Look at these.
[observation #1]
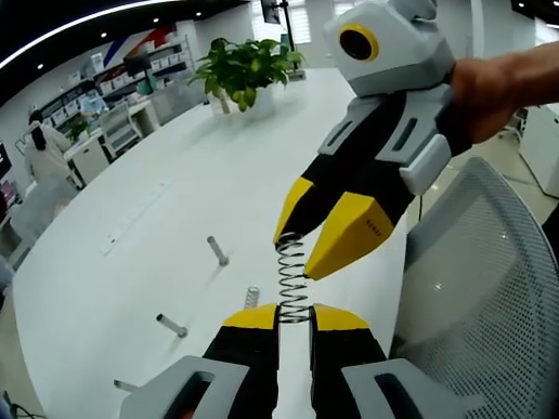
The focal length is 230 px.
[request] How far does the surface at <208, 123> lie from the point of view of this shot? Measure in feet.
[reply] ~3.0ft.
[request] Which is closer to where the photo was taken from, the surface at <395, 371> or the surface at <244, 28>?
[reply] The surface at <395, 371>.
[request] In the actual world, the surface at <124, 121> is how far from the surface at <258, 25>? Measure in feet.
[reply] ~14.7ft.
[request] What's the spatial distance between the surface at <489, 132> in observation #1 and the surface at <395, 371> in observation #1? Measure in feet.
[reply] ~0.6ft.
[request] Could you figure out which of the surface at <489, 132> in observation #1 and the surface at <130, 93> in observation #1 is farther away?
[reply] The surface at <130, 93> in observation #1.
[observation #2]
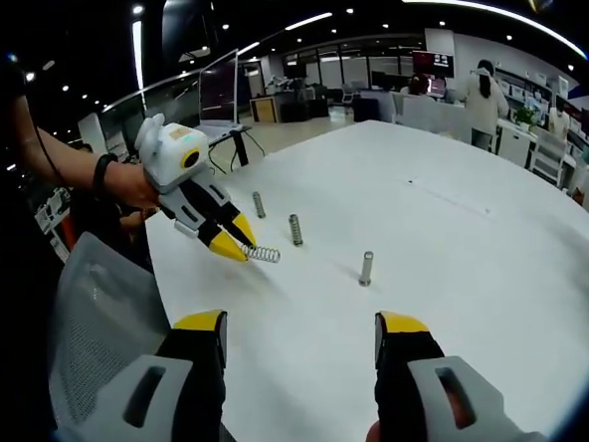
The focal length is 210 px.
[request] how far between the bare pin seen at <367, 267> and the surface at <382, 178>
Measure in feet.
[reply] ~1.1ft.
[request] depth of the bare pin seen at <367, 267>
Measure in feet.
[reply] ~0.8ft.
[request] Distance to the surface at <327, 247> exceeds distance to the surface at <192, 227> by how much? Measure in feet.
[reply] ~0.4ft.
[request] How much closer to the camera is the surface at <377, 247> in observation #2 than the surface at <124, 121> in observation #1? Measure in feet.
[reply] 6.5ft.
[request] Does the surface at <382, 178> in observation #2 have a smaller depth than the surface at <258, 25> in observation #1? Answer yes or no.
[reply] Yes.
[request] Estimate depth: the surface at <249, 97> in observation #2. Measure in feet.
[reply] ~17.3ft.
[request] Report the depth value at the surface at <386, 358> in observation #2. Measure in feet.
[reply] ~0.2ft.
